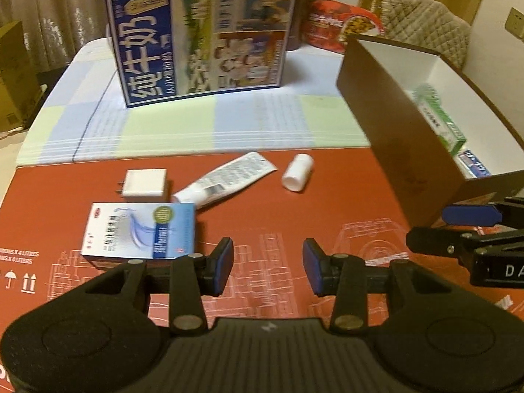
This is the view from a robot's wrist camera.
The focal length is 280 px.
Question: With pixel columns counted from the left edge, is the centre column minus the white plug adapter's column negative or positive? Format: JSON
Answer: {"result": "positive"}

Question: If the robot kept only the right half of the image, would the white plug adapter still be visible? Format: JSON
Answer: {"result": "no"}

